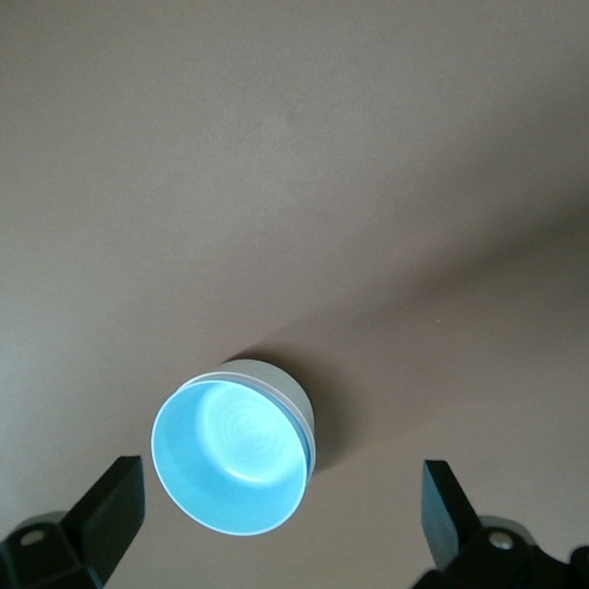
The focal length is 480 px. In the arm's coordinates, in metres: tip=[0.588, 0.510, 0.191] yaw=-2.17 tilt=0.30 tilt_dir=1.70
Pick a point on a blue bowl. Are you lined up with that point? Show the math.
Blue bowl: at (228, 459)
Going straight down, the gripper lands at: (361, 298)
Offset right in the image: about -0.100 m
Offset up in the image: about -0.132 m
Image right, in the arm's axes = (cos(yaw), sin(yaw)) = (cos(-2.17), sin(-2.17)) = (-0.564, -0.826)
Image up, in the arm's axes = (-sin(yaw), cos(yaw)) = (0.826, -0.564)
Move = offset right * image right + offset up * image up = -0.100 * (-0.564, -0.826) + (-0.132) * (0.826, -0.564) = (-0.053, 0.157) m
Goal = tip + move = (0.588, 0.510) + (-0.053, 0.157) = (0.535, 0.667) m
Length of the move = sqrt((-0.053)^2 + 0.157^2) = 0.166 m
Lined up (within 0.02 m)? 0.166 >= 0.02, so no
